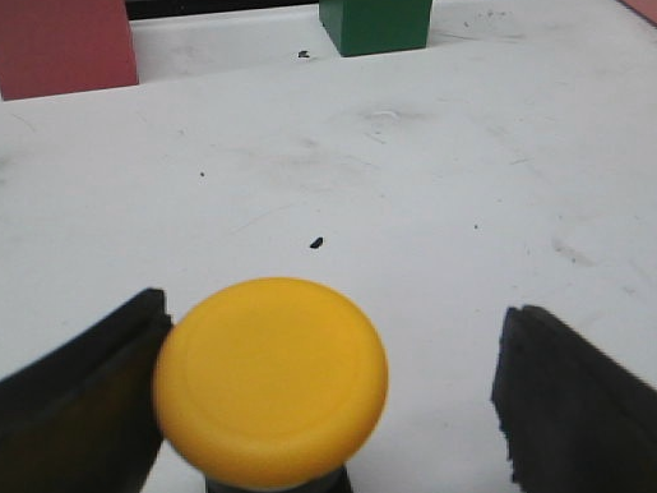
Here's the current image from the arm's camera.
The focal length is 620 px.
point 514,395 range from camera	110 millimeters.
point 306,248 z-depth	226 millimeters.
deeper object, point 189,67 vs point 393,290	Point 189,67.
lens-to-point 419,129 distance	281 millimeters.
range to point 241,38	334 millimeters.
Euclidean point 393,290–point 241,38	188 millimeters.
